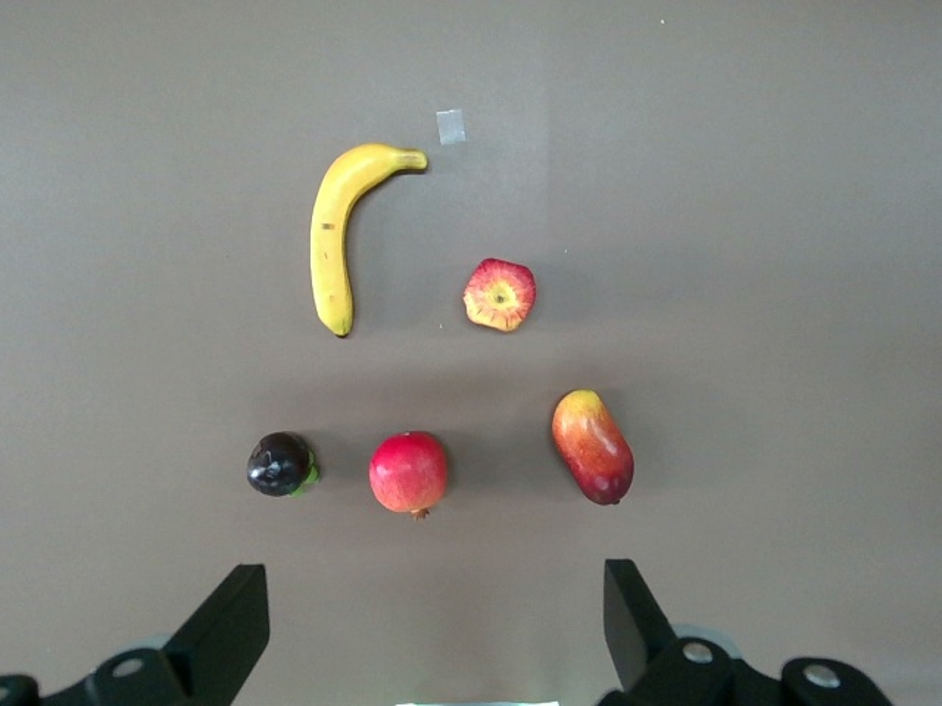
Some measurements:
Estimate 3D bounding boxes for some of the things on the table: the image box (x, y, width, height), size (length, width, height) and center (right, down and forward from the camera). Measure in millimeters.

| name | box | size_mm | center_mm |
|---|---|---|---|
| yellow banana | [311, 143, 116, 194] | [183, 76, 36] | [-113, -114, 540] |
| red apple | [369, 431, 78, 88] | [75, 72, 67] | [-59, 112, 569] |
| red apple | [552, 390, 82, 114] | [112, 60, 54] | [119, 90, 570] |

